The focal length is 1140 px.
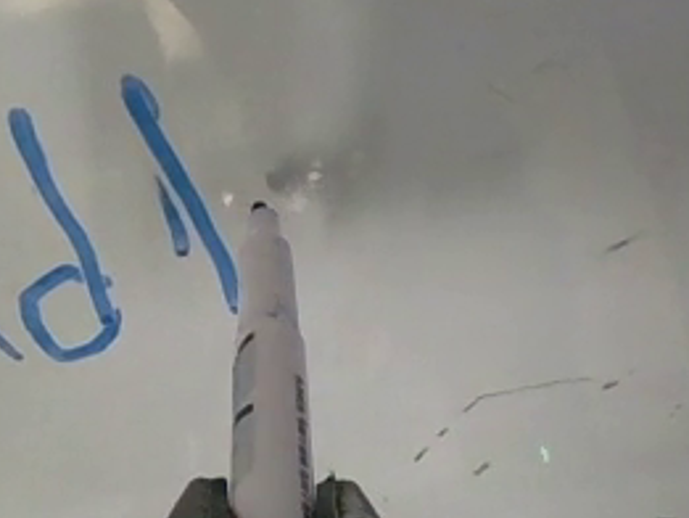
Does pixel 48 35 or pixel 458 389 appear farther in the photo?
pixel 458 389

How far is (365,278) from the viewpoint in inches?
7.92

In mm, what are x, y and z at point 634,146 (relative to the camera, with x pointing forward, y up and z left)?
(187, 17, -46)

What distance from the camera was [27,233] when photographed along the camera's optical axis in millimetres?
191

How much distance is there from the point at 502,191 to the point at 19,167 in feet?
0.259

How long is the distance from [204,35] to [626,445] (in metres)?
0.122

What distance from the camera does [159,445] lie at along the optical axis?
22.5 cm

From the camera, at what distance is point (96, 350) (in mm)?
209

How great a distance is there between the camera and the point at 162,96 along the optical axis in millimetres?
176

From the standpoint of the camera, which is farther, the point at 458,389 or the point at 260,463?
the point at 458,389

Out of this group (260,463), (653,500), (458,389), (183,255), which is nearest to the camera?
(260,463)

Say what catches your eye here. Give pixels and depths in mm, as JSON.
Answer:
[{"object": "marker", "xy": [267, 355], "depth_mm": 146}]

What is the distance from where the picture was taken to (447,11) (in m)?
0.170

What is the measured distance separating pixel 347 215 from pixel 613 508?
0.326 ft

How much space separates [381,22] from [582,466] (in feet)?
0.361

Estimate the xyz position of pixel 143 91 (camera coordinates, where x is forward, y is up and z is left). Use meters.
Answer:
(0.176, 0.025, 0.031)

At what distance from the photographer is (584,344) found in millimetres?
214

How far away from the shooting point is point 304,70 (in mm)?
175
